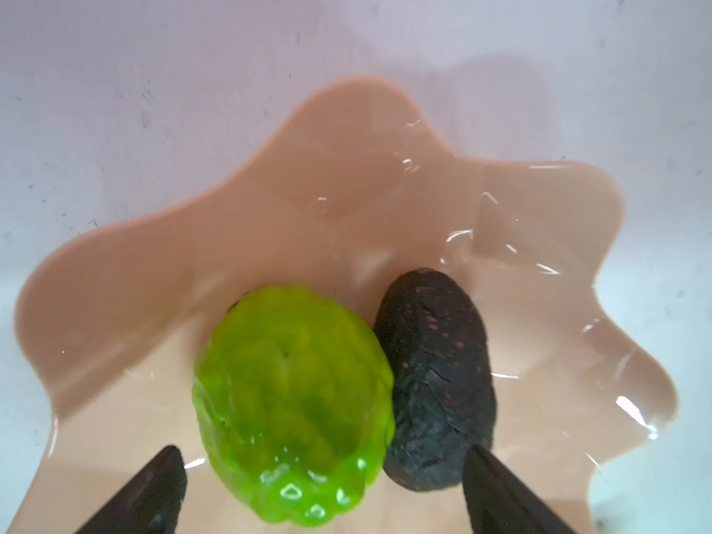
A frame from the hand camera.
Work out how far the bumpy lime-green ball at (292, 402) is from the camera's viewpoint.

Roughly 0.106 m

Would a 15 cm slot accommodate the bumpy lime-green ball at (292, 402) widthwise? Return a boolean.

True

